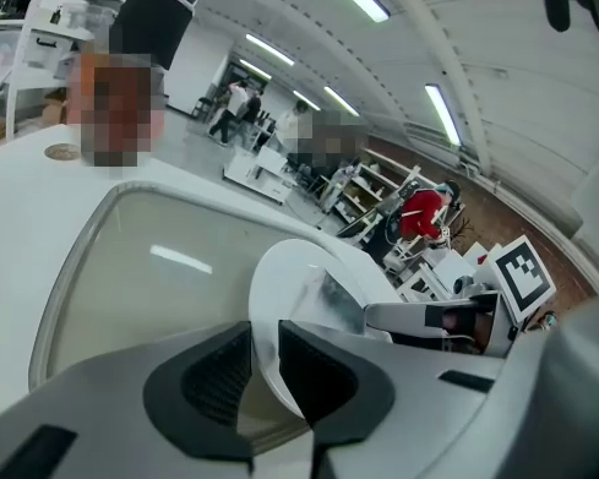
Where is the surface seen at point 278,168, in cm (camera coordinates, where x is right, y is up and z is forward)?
(-28.1, 102.6, 254.0)

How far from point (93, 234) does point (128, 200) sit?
6.5cm

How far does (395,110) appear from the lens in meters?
3.335

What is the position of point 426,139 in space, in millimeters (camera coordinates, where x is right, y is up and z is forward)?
(2805, 2064, 3369)

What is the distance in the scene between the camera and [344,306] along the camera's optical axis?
0.561 ft

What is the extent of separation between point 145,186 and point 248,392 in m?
0.242

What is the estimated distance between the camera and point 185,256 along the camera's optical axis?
152mm

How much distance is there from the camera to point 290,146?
2.743 metres

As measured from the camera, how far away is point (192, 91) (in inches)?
141.64

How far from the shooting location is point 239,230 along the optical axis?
0.792ft

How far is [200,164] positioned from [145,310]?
106.12 inches

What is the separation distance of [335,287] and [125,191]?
0.812 feet

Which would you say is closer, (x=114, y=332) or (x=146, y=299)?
(x=114, y=332)

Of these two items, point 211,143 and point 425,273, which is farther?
point 211,143

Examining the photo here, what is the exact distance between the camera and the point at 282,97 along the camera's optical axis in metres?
4.507

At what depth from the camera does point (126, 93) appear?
112 mm

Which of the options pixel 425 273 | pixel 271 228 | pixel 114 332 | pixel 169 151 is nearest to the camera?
pixel 114 332

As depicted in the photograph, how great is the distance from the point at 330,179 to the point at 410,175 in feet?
5.538

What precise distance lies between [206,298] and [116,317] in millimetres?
70

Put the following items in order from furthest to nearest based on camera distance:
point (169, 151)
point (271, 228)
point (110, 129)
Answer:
1. point (169, 151)
2. point (271, 228)
3. point (110, 129)

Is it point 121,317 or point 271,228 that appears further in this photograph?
point 271,228

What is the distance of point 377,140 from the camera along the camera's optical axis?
4633 millimetres

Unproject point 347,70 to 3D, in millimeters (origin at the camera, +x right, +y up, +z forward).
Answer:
(1123, 3388, 2948)
